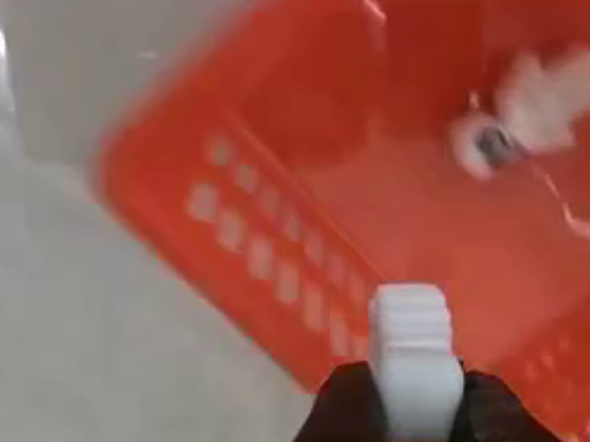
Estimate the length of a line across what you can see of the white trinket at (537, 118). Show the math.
Physical size ≈ 2.0 cm
Endpoints: (500, 82), (567, 147)
Apparent size = sqrt((567 - 500)^2 + (147 - 82)^2) = 93 px
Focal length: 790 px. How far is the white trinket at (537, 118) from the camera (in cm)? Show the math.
Depth = focal length * physical size / apparent size = 790 * 2.0 / 93 = 17.0 cm
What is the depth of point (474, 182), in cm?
18.1
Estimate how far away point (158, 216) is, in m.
0.116
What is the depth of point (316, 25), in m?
0.160
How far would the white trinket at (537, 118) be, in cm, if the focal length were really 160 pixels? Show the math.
Depth = focal length * physical size / apparent size = 160 * 2.0 / 93 = 3.4 cm
